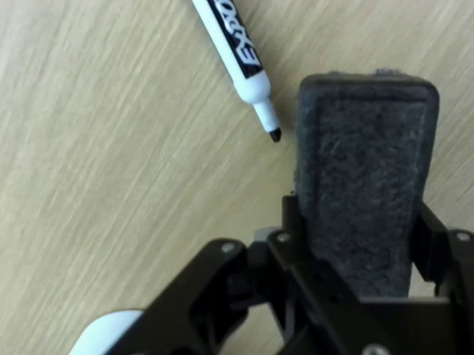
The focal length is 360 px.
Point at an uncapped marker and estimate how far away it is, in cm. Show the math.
Location: (236, 50)
Endpoints: (228, 74), (259, 58)
Size in the image = √((259 - 228)² + (74 - 58)²) = 35 px
Actual size ≈ 1.6 cm
Distance from the camera = focal length × actual size / size in the image = 360 × 1.6 / 35 = 16.5 cm
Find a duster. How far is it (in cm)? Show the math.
Location: (366, 173)
Endpoints: (293, 178), (424, 186)
Size in the image = √((424 - 293)² + (186 - 178)²) = 131 px
Actual size ≈ 5.1 cm
Distance from the camera = focal length × actual size / size in the image = 360 × 5.1 / 131 = 14.0 cm
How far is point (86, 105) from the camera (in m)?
0.192
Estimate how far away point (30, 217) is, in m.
0.219
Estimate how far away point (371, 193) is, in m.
0.141
